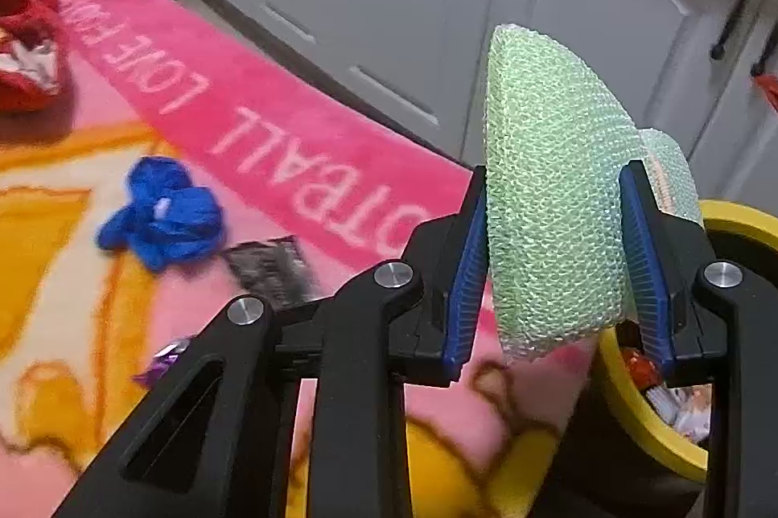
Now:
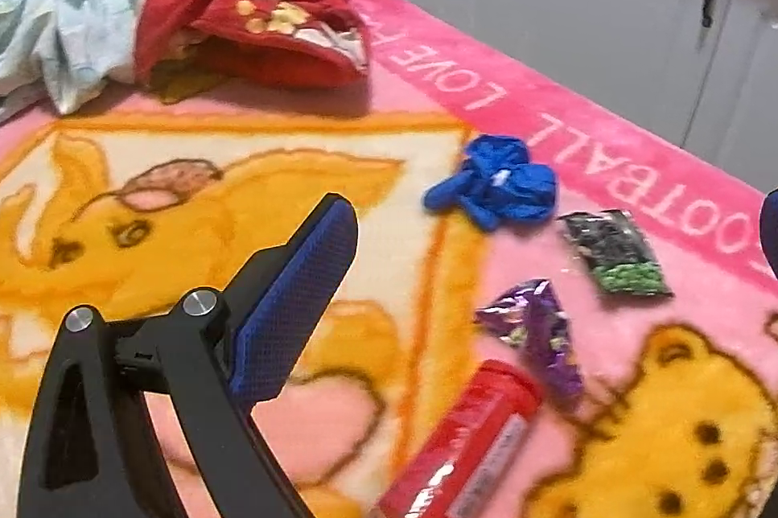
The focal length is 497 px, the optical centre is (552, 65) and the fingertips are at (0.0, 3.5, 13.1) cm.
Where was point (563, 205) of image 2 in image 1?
[236, 231]
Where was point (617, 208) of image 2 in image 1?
[291, 233]
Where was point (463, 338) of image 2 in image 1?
[134, 402]
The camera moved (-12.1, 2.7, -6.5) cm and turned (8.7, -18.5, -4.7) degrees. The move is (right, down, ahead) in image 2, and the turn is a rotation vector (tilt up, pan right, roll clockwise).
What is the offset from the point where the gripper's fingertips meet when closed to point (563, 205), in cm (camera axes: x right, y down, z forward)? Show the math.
Same point in image 1: (236, 231)
Lens distortion: too large to triangulate
Depth ≈ 33.8 cm
Right of the camera ≈ 0.8 cm
Down from the camera ≈ 9.8 cm
From the fingertips = (right, down, depth) − fingertips = (0.8, 9.8, 33.8) − (0.0, 3.5, 13.1) = (0.8, 6.3, 20.7) cm
Would the fingertips close on that exact spot? no
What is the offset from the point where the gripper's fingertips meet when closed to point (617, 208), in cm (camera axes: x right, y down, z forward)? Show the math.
Same point in image 1: (291, 233)
Lens distortion: too large to triangulate
Depth ≈ 31.8 cm
Right of the camera ≈ 4.3 cm
Down from the camera ≈ 9.5 cm
From the fingertips = (right, down, depth) − fingertips = (4.3, 9.5, 31.8) − (0.0, 3.5, 13.1) = (4.3, 6.0, 18.7) cm
Would the fingertips close on that exact spot? no
